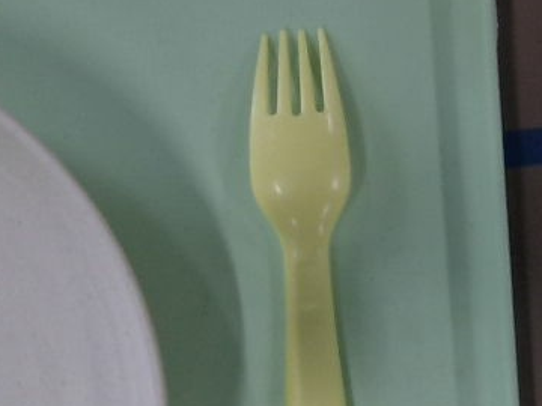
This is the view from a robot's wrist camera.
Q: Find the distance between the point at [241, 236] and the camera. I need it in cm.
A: Somewhere near 20 cm.
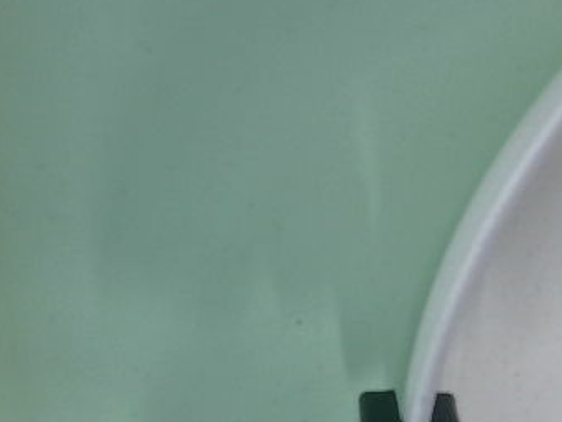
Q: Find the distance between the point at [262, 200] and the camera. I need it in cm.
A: Somewhere near 15 cm.
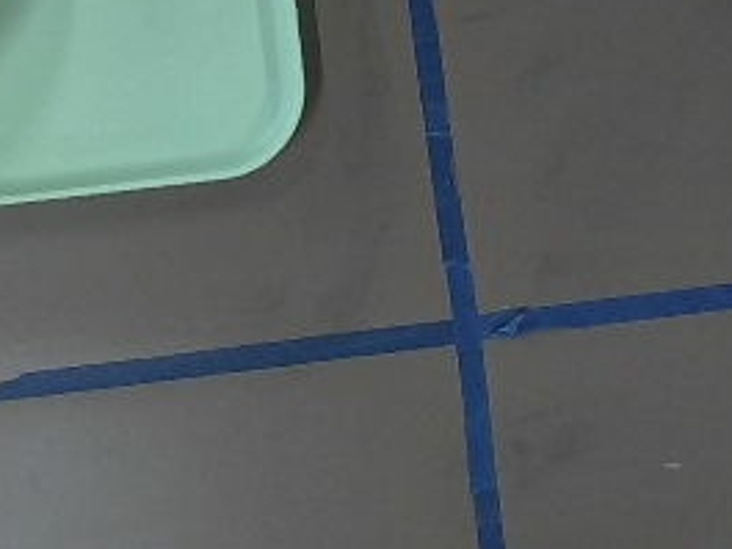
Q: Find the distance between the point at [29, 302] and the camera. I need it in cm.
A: Somewhere near 50 cm.
